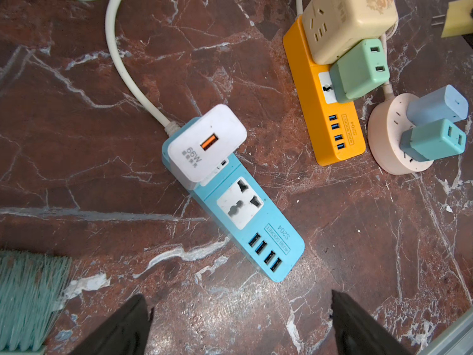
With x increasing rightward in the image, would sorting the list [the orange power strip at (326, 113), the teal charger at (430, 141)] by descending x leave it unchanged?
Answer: No
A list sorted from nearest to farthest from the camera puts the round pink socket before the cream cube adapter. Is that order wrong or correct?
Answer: Wrong
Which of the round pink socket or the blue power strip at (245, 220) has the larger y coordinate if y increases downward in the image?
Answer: The blue power strip
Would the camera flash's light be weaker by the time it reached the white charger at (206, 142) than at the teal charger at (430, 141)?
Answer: No
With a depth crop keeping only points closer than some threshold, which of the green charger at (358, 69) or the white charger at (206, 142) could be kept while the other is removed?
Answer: The white charger
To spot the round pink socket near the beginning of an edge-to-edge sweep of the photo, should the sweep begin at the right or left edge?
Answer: Right
